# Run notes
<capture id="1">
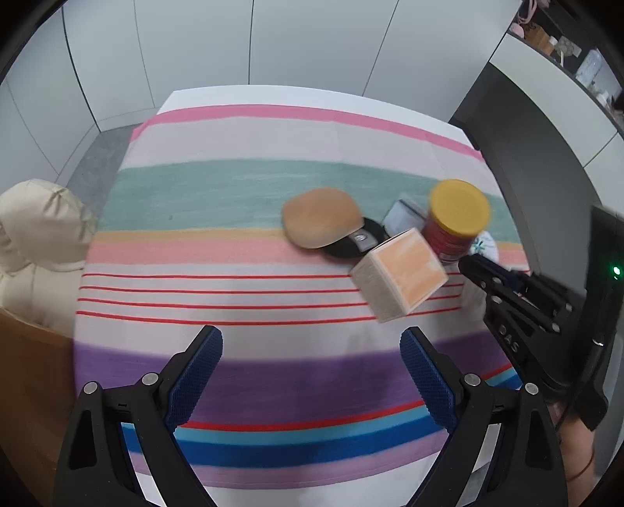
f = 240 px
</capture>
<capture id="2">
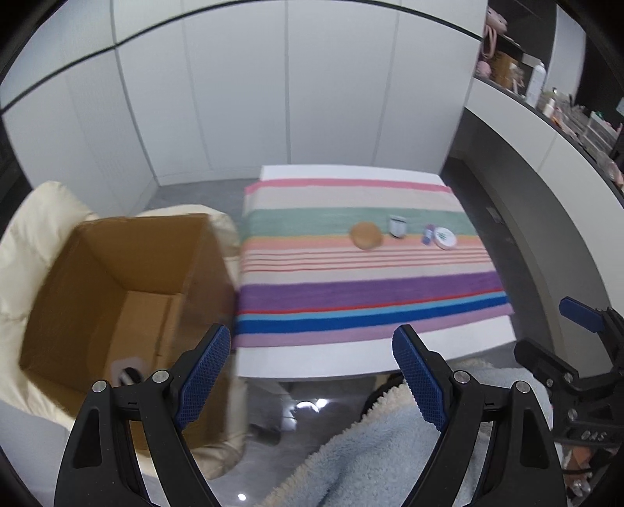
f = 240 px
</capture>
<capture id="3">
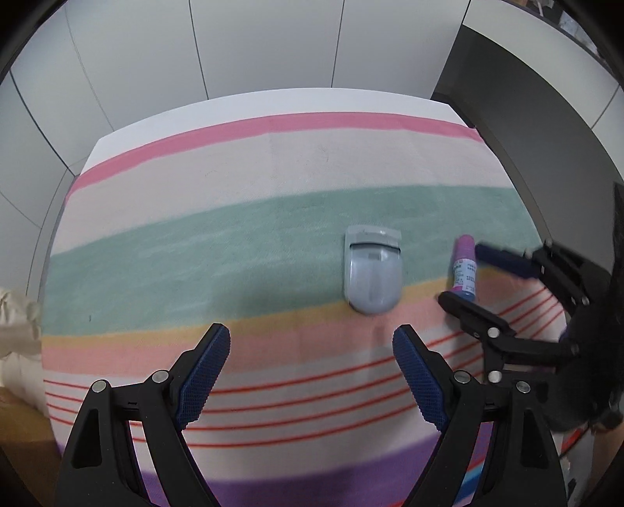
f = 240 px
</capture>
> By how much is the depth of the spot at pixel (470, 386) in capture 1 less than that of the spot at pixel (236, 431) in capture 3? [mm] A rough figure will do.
52
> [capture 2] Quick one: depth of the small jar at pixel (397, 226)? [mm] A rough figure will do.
487
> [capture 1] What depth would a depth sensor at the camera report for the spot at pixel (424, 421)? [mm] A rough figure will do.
159
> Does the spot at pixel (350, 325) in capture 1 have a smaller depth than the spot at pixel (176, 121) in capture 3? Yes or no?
Yes.
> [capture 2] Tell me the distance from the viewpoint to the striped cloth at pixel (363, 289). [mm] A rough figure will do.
416
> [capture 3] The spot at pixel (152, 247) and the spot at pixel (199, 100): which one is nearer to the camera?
spot at pixel (152, 247)
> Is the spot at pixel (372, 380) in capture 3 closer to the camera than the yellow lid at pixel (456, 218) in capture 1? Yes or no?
Yes.
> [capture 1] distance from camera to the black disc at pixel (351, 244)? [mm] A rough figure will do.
177
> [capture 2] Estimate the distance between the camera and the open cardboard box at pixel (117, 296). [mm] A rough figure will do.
394
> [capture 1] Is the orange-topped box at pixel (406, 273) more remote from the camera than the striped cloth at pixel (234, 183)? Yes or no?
No.
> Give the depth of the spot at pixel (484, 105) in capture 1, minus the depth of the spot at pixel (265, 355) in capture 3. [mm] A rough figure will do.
940
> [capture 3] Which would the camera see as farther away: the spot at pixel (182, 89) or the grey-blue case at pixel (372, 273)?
spot at pixel (182, 89)
